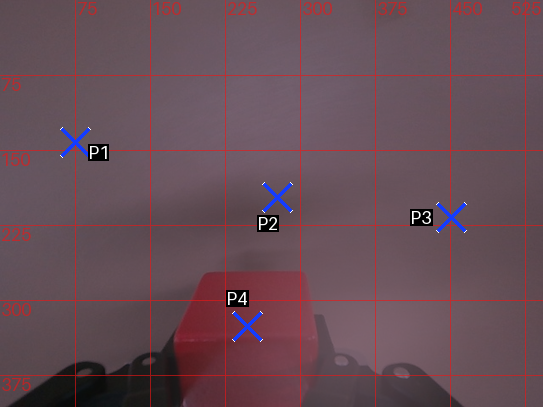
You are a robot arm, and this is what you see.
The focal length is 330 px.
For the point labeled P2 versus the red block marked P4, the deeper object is the point labeled P2.
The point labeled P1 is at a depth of 8in.
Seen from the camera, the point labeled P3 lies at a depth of 9in.
